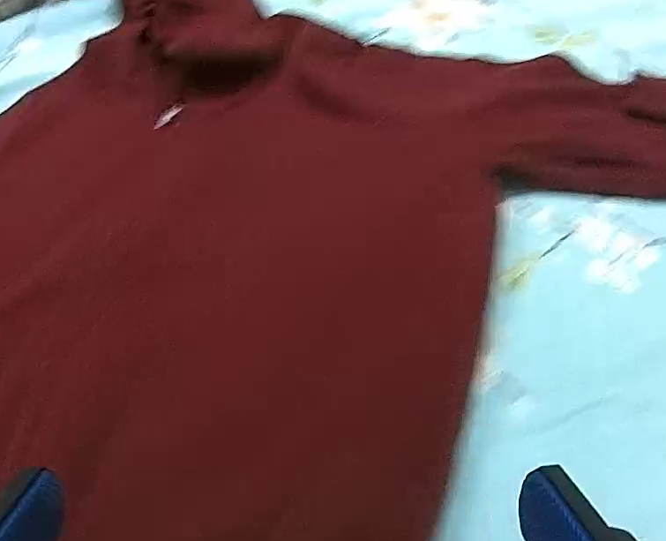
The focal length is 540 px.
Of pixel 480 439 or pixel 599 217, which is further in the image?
pixel 599 217

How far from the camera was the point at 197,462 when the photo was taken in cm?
21.2

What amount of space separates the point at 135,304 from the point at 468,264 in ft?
0.56

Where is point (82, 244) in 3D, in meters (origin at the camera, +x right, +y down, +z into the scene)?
(-0.146, -0.018, 0.295)

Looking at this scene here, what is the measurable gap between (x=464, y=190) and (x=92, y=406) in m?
0.22

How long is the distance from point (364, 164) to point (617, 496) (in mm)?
216

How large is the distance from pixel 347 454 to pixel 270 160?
18.6 centimetres

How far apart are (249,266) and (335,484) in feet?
0.40

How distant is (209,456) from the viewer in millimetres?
213

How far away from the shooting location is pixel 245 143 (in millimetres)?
335

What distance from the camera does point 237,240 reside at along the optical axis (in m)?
0.29

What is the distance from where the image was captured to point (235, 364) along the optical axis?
241 millimetres

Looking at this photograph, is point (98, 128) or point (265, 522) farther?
point (98, 128)

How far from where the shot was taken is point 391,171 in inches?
11.80

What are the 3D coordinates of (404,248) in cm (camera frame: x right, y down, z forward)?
(3.5, -1.1, 26.5)

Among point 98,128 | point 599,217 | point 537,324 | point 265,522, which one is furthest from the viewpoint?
point 98,128

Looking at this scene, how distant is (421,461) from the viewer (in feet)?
0.65

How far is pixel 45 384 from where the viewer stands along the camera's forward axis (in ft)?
0.80

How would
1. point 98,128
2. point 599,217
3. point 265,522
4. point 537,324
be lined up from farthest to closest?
point 98,128 → point 599,217 → point 537,324 → point 265,522

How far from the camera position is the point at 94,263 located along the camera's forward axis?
287 millimetres

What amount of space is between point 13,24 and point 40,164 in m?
0.33

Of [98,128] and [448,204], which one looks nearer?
[448,204]

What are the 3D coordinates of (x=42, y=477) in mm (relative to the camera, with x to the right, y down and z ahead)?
(-58, 41, 92)
